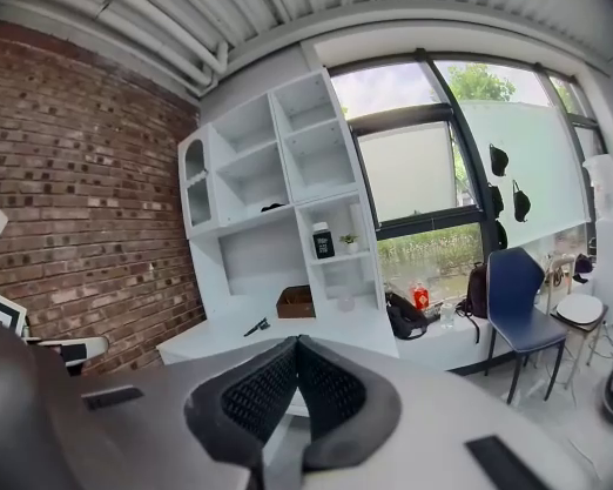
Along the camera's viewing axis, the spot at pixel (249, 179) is 103.2 centimeters out.
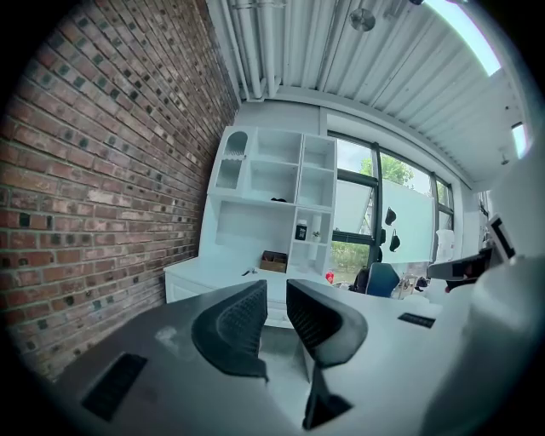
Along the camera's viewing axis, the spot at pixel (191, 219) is 92.7 centimeters out.
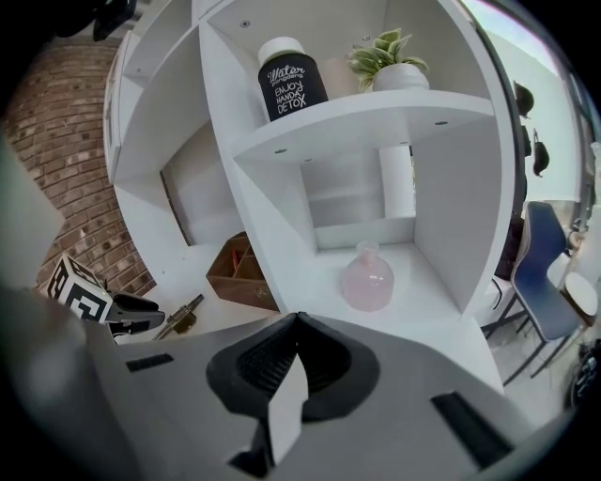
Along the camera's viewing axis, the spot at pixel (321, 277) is 27.9 centimeters out.
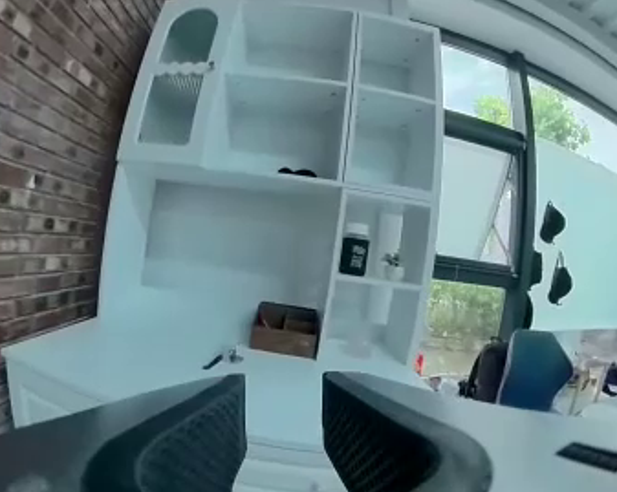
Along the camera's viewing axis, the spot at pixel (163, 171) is 79.2 centimeters out.
